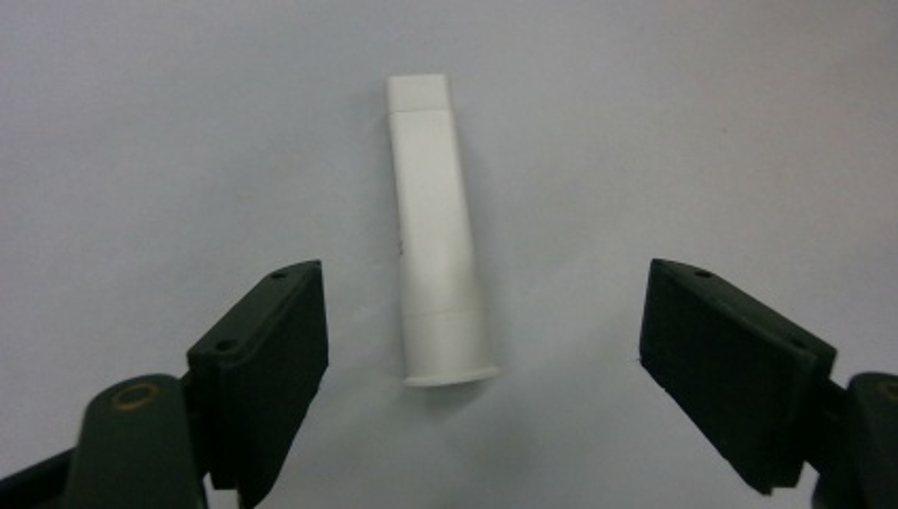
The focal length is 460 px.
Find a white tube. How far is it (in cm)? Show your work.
Pixel: (443, 319)
Edges: (433, 74), (451, 381)
Span in pixels = √((451 − 433)² + (381 − 74)²) = 308 px
Physical span ≈ 8.8 cm
Depth = focal length × physical span / span in pixels = 460 × 8.8 / 308 = 13.1 cm
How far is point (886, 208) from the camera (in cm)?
16.9
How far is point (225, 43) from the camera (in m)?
0.153
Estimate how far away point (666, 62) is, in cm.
17.0
